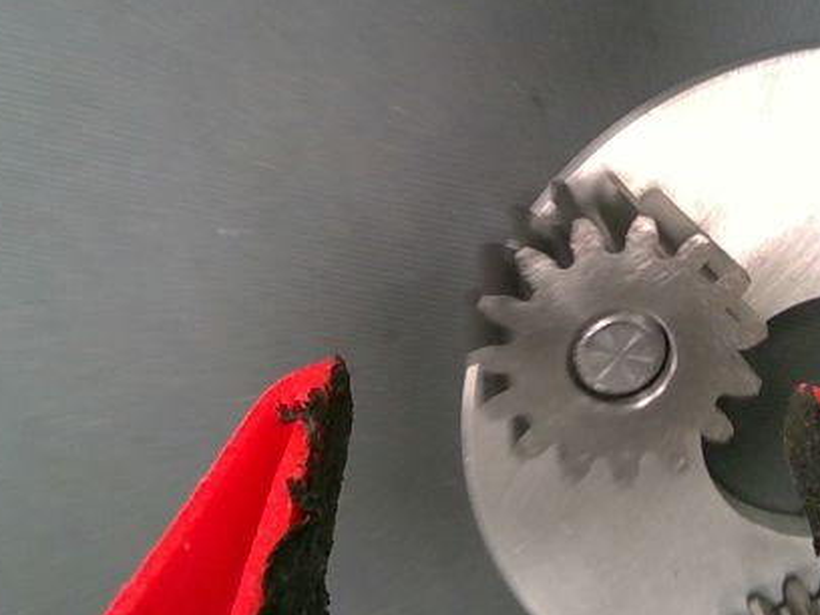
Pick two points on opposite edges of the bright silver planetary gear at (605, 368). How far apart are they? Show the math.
Real size: about 4.5 cm
Opposite edges: (550, 447), (701, 234)
Size in the image = sqrt((701 - 550)^2 + (447 - 234)^2) = 261 px
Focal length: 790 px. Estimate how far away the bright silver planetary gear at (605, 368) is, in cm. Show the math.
Depth = focal length * real size / size in the image = 790 * 4.5 / 261 = 13.6 cm
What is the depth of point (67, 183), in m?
0.132
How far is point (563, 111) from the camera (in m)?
0.132
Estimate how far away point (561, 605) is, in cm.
14.9
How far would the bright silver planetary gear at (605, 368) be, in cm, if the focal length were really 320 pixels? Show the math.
Depth = focal length * real size / size in the image = 320 * 4.5 / 261 = 5.5 cm
